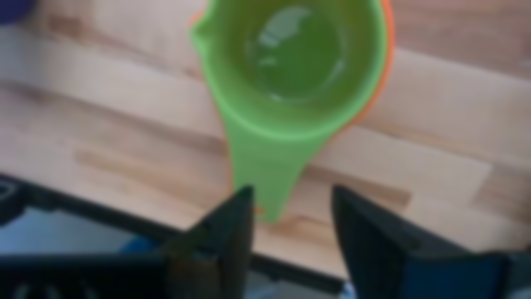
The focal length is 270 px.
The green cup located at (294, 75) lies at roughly 172 mm from the camera.
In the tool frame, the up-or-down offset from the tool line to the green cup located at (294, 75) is 40 mm up.
